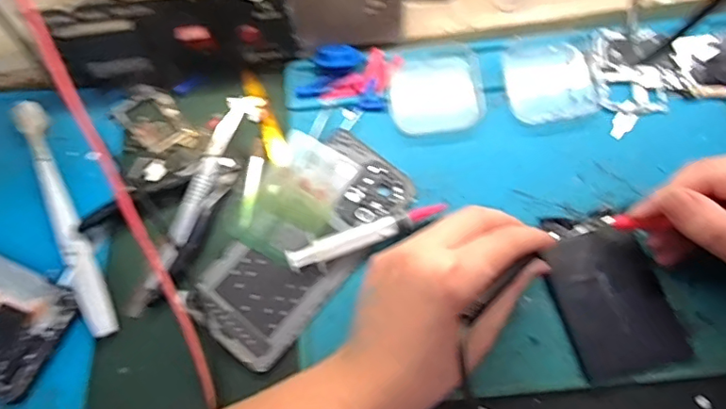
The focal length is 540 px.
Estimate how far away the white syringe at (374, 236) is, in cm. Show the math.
Edges: (287, 261), (447, 208)
Actual span ≈ 10.8 cm
Span in pixels = √((447 − 287)² + (261 − 208)²) = 169 px
Distance from the camera = focal length × actual span / span in pixels = 540 × 10.8 / 169 = 34.5 cm
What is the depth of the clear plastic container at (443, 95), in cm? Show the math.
Edges: (389, 93), (483, 93)
Actual span ≈ 6.8 cm
Span in pixels = 483 − 389 = 94 px
Distance from the camera = focal length × actual span / span in pixels = 540 × 6.8 / 94 = 39.1 cm
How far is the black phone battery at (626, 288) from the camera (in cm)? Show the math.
Edges: (557, 219), (624, 376)
Actual span ≈ 10.6 cm
Span in pixels = √((624 − 557)² + (376 − 219)²) = 171 px
Distance from the camera = focal length × actual span / span in pixels = 540 × 10.6 / 171 = 33.5 cm
